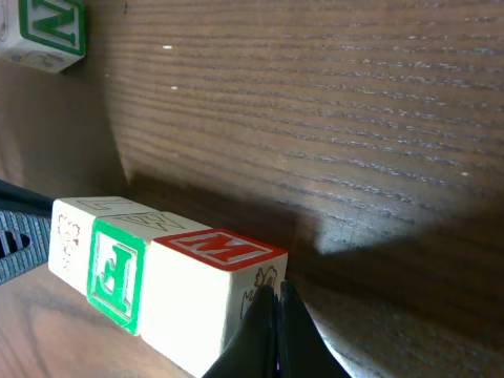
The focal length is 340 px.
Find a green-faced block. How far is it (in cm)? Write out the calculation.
Position in the image: (117, 247)
Endpoints: (111, 319), (119, 229)
Span in pixels = √((119 − 111)² + (319 − 229)²) = 90 px
Physical span ≈ 2.9 cm
Distance = focal length × physical span ÷ span in pixels = 340 × 2.9 ÷ 90 = 11.0 cm
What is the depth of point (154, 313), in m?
0.095
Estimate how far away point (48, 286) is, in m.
0.198
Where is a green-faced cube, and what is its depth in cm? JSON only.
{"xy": [39, 25], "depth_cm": 15.5}
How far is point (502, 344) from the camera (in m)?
0.074
